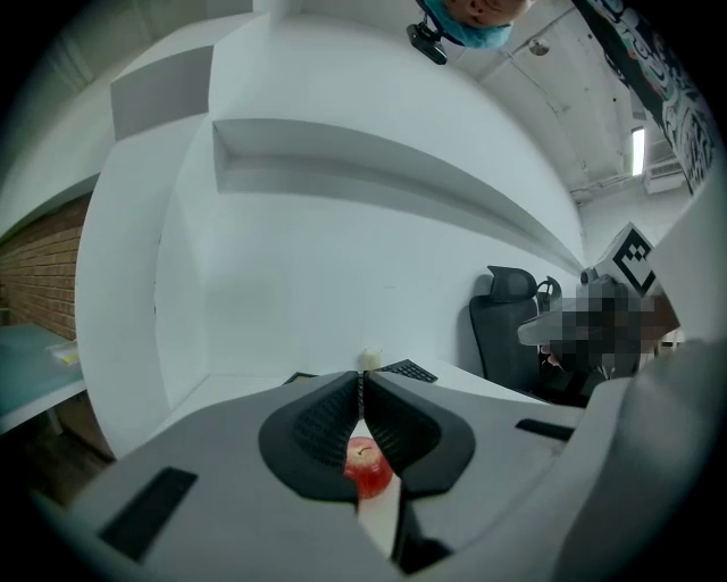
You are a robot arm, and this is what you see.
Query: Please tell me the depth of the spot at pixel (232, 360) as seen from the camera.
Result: 422 millimeters
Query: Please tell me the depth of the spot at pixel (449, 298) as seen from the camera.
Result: 675 millimeters
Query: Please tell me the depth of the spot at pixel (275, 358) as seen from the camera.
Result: 466 millimeters
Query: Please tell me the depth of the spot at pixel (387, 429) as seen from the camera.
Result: 81 millimeters
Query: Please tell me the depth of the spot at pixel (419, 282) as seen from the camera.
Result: 629 millimeters
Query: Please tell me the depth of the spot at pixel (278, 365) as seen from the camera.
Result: 468 millimeters
